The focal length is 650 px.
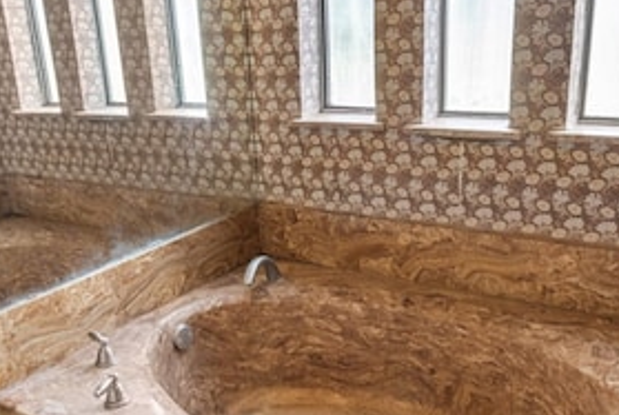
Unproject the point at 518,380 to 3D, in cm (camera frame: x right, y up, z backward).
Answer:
(62, -52, -194)

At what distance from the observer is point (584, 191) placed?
1966 millimetres

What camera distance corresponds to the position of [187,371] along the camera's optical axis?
2182 millimetres

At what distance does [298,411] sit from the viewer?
229 cm

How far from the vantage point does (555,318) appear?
2009 mm

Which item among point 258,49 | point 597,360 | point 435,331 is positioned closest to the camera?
point 597,360

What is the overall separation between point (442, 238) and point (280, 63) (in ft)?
2.89

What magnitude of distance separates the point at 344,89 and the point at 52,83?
1.05 metres

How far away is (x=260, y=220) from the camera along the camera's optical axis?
266 centimetres

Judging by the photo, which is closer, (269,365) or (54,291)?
(54,291)

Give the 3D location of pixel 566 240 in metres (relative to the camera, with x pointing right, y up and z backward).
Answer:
(0.80, -0.11, -2.03)

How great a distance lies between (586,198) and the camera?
1.97 m

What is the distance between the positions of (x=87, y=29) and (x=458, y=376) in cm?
164

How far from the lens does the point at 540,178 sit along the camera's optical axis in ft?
6.64

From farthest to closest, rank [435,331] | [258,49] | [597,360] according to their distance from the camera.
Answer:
1. [258,49]
2. [435,331]
3. [597,360]

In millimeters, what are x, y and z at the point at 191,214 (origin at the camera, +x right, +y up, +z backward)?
(-457, -29, -2509)

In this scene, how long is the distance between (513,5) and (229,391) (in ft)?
5.24

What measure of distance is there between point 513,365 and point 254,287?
0.94 metres

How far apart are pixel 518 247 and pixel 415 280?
0.39 m

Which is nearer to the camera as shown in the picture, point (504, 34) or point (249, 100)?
point (504, 34)

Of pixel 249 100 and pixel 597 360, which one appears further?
pixel 249 100

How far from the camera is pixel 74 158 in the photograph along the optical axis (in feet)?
6.97

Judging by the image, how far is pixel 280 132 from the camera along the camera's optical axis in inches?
99.2
